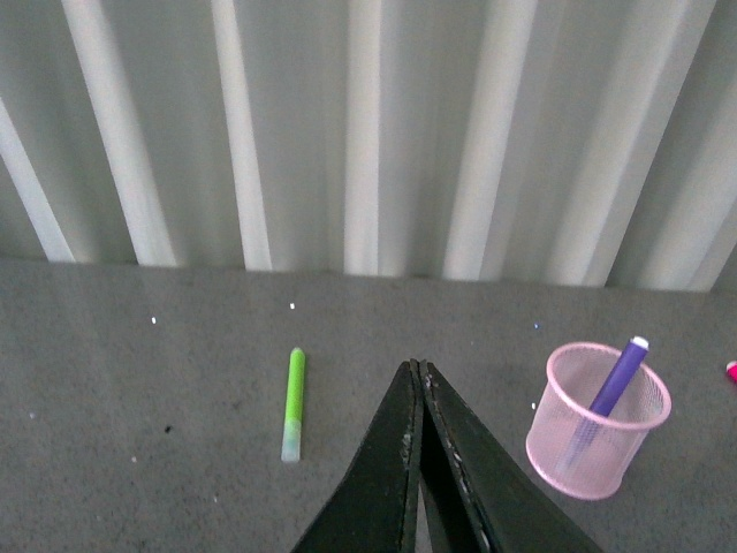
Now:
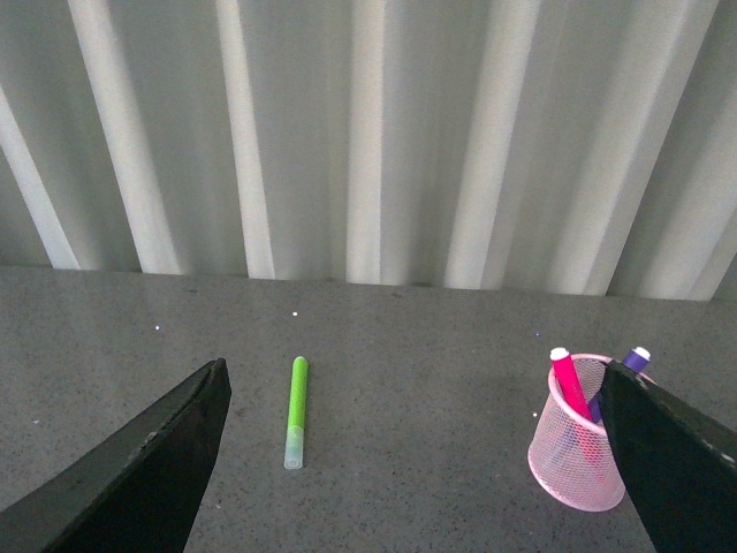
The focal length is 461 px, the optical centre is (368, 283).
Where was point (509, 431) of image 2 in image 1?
[507, 422]
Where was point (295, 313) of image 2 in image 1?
[292, 305]
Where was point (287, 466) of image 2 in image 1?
[284, 459]
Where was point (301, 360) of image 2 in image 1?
[298, 352]
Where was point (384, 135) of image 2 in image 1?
[381, 125]
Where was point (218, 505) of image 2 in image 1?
[215, 498]
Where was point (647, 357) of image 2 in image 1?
[646, 348]
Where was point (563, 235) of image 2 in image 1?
[562, 226]
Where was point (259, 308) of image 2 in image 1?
[256, 300]
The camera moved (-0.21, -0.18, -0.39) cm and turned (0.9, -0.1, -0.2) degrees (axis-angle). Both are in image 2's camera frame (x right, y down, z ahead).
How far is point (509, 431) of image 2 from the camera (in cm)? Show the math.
In image 1: (507, 422)
Lens distortion: small
With the camera's turn undone = (507, 422) rotated by (-0.9, 0.1, 0.2) degrees = (508, 431)
Shift in x = 508 - 509 = -1 px, too small to triangulate
Estimated depth: about 44.8 cm
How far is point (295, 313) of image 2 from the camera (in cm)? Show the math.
In image 1: (292, 305)
Lens distortion: small
With the camera's turn undone = (292, 305) rotated by (-0.9, 0.1, 0.2) degrees = (293, 312)
Shift in x = 293 - 295 = -2 px, too small to triangulate
Estimated depth: about 60.3 cm
